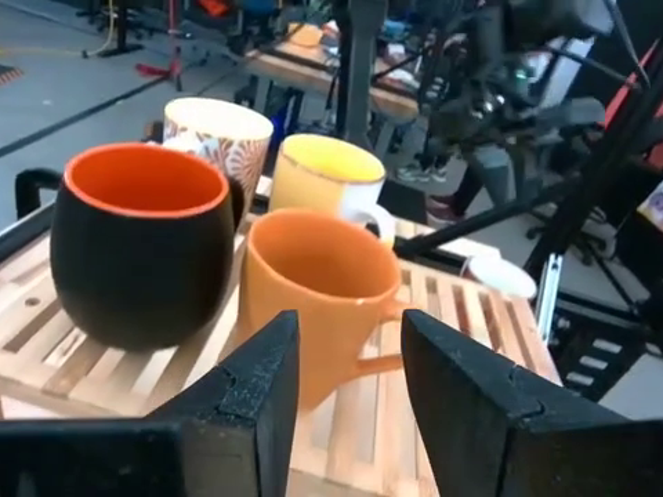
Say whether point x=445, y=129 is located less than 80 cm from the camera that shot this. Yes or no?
Yes
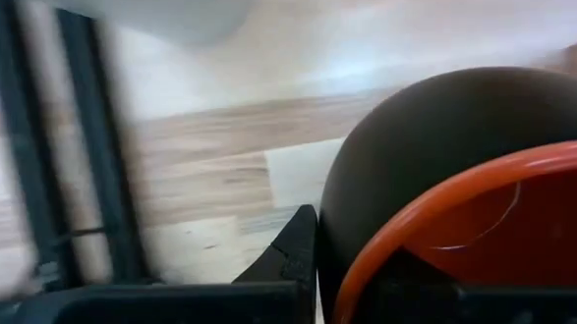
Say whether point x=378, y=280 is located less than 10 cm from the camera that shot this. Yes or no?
Yes
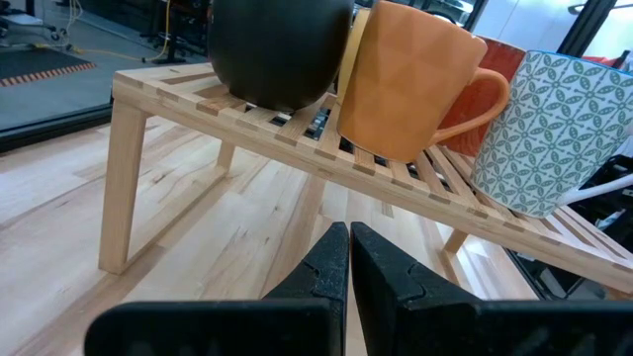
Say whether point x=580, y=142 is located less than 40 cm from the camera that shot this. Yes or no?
Yes
